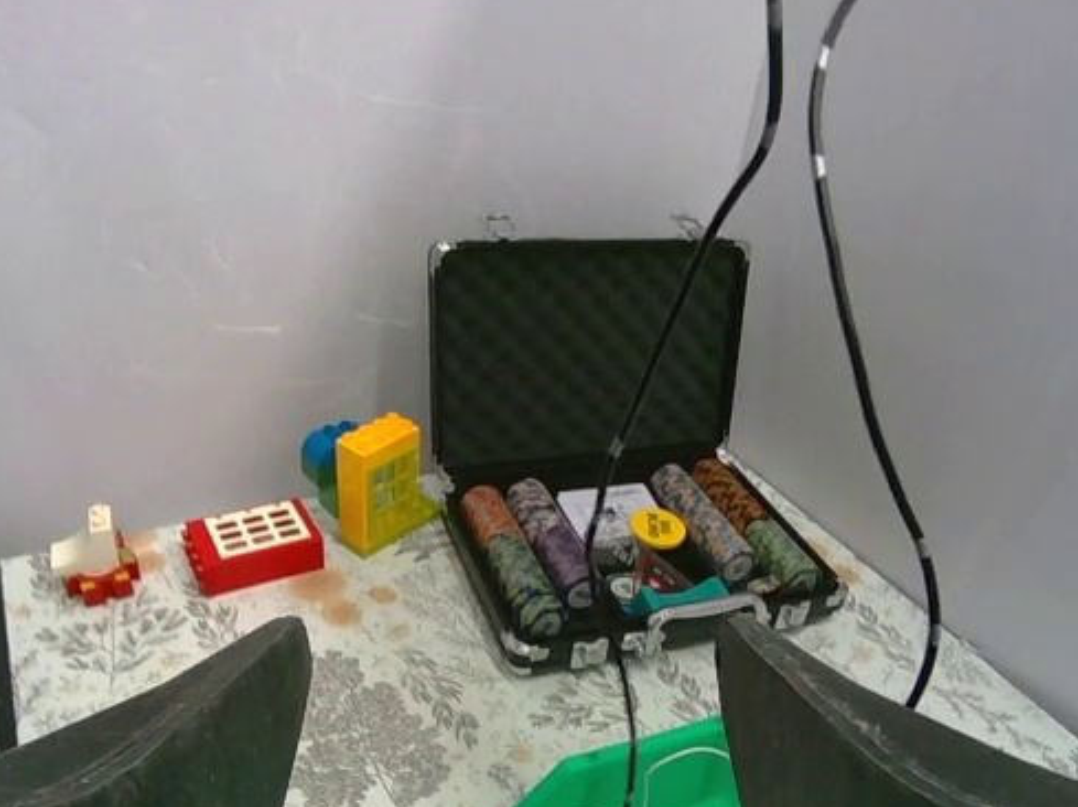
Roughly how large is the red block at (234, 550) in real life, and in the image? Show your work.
Actual span ≈ 10.5 cm
Edges: (187, 561), (321, 531)
Span in pixels = √((321 - 187)² + (561 - 531)²) = 137 px
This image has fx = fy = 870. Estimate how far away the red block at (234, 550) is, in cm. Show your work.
Distance from the camera = focal length × actual span / span in pixels = 870 × 10.5 / 137 = 66.7 cm
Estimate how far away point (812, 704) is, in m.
0.10
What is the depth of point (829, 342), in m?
0.79
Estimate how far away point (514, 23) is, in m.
0.69
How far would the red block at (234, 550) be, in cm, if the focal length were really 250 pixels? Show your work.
Distance from the camera = focal length × actual span / span in pixels = 250 × 10.5 / 137 = 19.2 cm
